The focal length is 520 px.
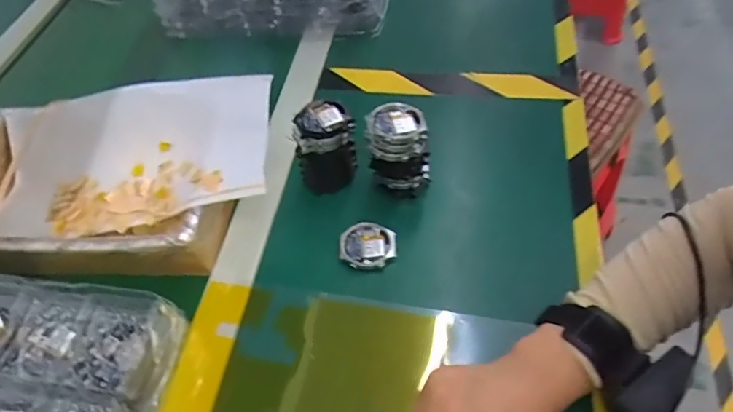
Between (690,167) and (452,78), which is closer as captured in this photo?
(452,78)

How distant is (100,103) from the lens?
540 millimetres

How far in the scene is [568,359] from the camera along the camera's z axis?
35.4 centimetres

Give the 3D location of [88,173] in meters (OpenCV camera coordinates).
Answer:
(-0.284, -0.033, 0.532)

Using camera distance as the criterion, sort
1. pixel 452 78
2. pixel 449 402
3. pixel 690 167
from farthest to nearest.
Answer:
pixel 690 167
pixel 452 78
pixel 449 402

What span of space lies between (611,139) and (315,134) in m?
0.699

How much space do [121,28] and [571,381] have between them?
2.301 ft

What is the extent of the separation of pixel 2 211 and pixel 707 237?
0.645 m

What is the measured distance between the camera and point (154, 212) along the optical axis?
472 millimetres

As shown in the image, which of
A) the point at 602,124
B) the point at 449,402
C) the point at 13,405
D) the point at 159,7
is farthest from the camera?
the point at 602,124

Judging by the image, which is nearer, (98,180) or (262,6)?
(98,180)

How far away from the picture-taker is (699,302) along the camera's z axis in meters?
0.369

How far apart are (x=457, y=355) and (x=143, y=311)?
0.249 metres

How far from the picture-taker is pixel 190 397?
0.426m

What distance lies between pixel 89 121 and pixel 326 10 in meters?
0.301

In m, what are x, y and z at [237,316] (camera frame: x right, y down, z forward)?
(-0.112, 0.096, 0.452)

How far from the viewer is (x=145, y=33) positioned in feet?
2.341

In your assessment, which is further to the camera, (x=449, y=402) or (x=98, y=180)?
(x=98, y=180)

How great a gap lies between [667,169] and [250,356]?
1.418 metres

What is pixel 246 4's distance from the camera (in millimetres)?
659

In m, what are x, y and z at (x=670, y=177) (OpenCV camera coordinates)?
(0.853, -0.079, 1.458)

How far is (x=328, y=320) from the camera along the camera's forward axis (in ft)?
1.400

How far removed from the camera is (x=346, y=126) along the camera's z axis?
0.457m
